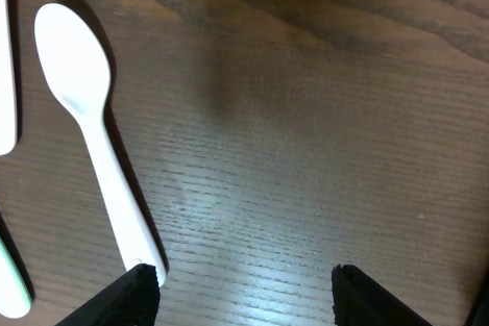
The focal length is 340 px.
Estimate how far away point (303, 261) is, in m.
0.200
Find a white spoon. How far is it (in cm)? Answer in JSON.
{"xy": [73, 57], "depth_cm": 16.7}
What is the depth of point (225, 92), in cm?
17.8
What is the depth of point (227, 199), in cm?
19.2
